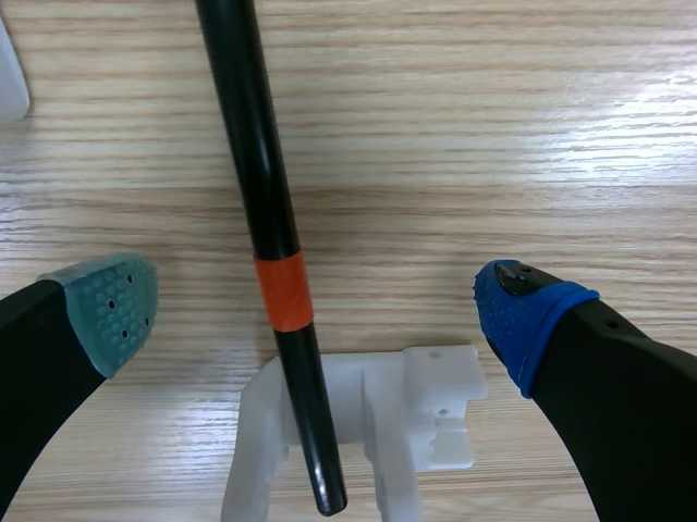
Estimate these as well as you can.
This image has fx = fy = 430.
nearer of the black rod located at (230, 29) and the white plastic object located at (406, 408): black rod
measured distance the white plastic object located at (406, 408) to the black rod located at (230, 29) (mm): 122
